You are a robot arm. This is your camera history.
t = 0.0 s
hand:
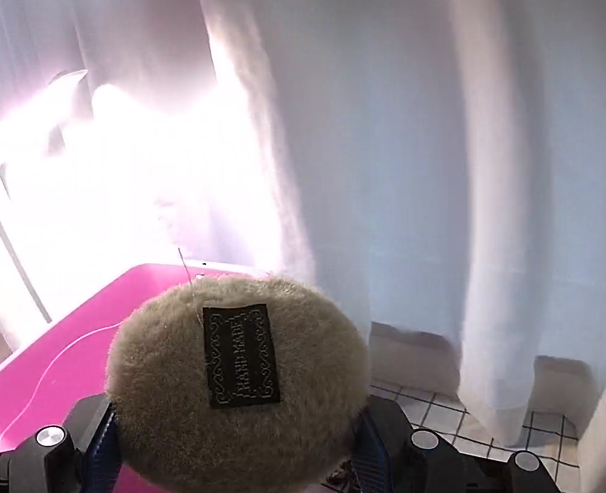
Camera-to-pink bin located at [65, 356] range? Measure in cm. Roughly 39.5 centimetres
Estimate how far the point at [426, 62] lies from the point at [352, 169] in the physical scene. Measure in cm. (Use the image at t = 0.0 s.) Roughly 12.7 centimetres
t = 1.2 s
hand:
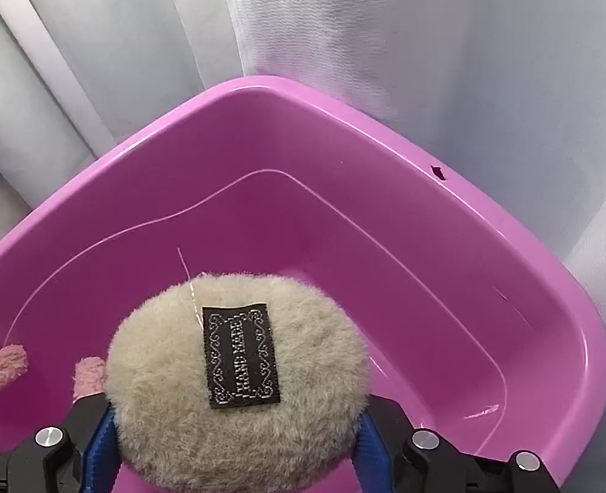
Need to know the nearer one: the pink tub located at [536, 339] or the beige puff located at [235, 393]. The beige puff
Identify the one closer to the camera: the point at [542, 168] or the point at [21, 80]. The point at [542, 168]
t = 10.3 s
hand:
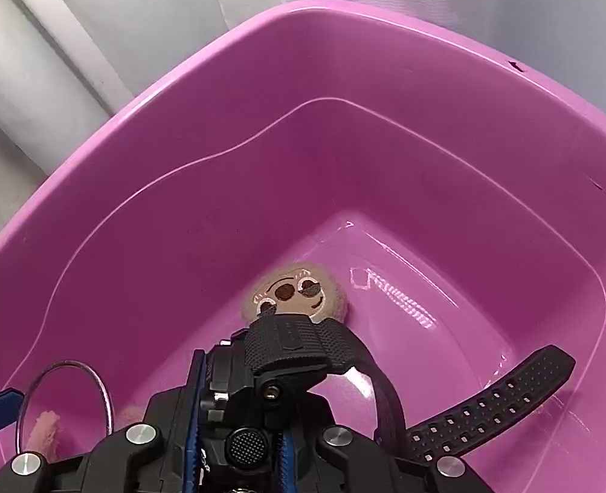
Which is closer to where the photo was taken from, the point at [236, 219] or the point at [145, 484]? The point at [145, 484]
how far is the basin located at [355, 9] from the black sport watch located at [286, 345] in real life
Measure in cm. Roughly 16.9 centimetres
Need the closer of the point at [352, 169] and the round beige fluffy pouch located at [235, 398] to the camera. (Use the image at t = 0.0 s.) The round beige fluffy pouch located at [235, 398]
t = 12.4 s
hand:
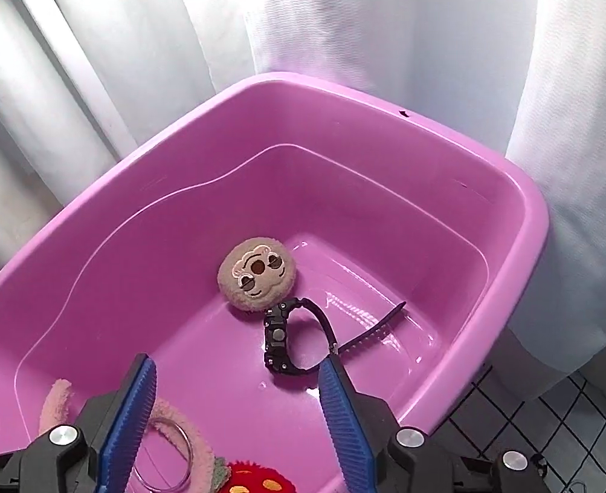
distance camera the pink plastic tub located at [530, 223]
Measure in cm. Roughly 16.2 centimetres
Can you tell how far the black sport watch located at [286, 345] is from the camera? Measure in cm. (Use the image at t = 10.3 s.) Roughly 9.4 centimetres
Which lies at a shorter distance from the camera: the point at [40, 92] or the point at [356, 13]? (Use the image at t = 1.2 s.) The point at [356, 13]
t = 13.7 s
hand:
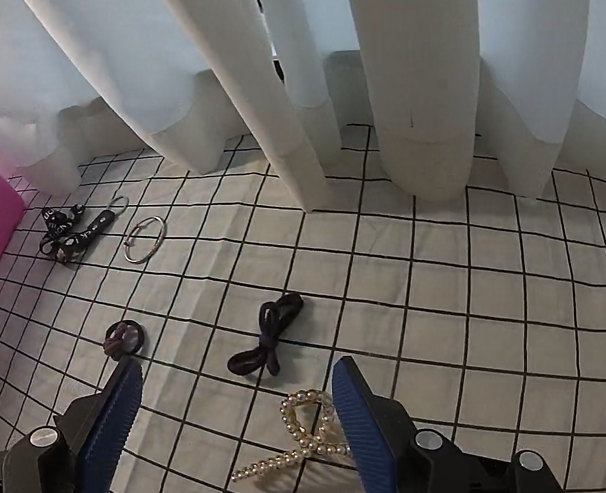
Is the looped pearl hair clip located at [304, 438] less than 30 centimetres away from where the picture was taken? Yes
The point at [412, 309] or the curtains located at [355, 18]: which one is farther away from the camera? The point at [412, 309]
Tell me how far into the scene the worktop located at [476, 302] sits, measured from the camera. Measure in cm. Roughly 25.1 centimetres
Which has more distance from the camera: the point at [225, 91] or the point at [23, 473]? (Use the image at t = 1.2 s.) The point at [225, 91]
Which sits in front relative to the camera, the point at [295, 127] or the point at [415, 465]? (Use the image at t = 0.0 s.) The point at [415, 465]
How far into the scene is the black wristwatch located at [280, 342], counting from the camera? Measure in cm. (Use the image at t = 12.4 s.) Roughly 28.9 centimetres
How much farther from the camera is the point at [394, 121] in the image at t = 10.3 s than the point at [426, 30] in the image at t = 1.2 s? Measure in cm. 7.0 centimetres
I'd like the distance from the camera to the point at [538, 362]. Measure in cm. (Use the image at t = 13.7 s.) Roughly 21.7 centimetres
